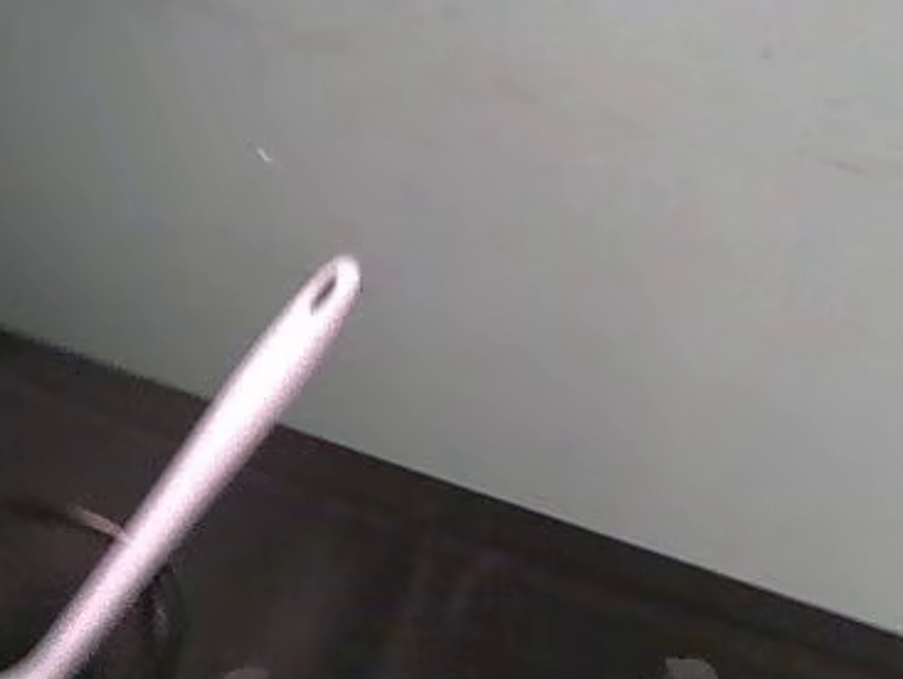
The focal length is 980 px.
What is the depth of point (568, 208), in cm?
73.0
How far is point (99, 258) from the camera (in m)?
0.889
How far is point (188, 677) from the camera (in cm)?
35.4
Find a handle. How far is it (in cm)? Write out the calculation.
Position in the image: (294, 341)
Edge pixels: (44, 678), (356, 261)
Size in pixels = sqrt((356 - 44)**2 + (678 - 261)**2) = 521 px
Real size ~ 12.9 cm
Depth = focal length * real size / size in pixels = 980 * 12.9 / 521 = 24.3 cm
